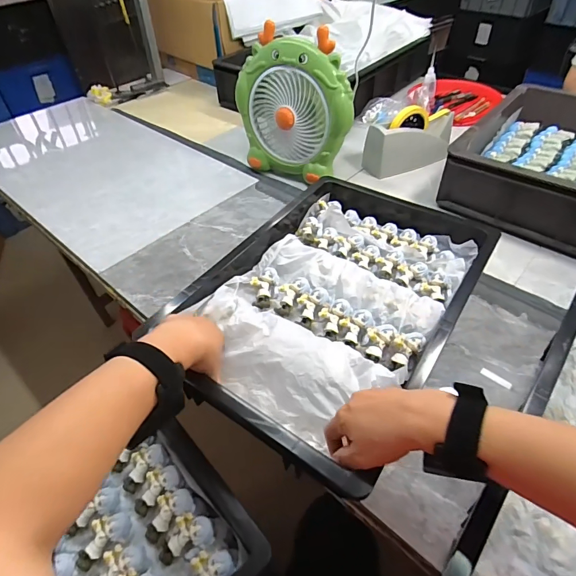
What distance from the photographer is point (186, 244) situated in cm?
66.2

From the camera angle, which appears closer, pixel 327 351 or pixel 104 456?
pixel 104 456

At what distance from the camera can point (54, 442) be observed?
23.7cm

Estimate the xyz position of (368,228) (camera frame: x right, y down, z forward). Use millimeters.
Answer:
(128, -96, 619)

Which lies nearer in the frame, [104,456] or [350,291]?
[104,456]

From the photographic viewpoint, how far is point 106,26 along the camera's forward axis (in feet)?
4.829

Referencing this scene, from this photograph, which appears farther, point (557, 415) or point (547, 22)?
point (547, 22)

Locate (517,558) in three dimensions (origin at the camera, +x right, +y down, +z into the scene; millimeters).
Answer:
(197, 232, 332)

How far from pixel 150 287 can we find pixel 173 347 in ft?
0.985

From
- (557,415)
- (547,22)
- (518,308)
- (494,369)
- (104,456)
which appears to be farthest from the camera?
(547,22)

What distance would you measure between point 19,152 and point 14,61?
0.660 m

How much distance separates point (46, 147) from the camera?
2053mm

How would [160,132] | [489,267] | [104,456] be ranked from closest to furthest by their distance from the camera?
[104,456] < [489,267] < [160,132]

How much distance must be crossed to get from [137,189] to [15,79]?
3.811 feet

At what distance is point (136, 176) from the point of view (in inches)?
33.42

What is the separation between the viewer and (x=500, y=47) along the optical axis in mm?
1534

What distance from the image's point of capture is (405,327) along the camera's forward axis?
19.12 inches

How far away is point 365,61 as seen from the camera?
1.004 meters

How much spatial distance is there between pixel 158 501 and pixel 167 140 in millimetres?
768

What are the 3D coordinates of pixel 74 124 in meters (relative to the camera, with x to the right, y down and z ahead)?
(-1.135, -0.870, 2.055)

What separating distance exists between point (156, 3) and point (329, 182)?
0.909 meters

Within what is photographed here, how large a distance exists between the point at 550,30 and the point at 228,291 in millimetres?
1641

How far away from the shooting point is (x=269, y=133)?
787mm
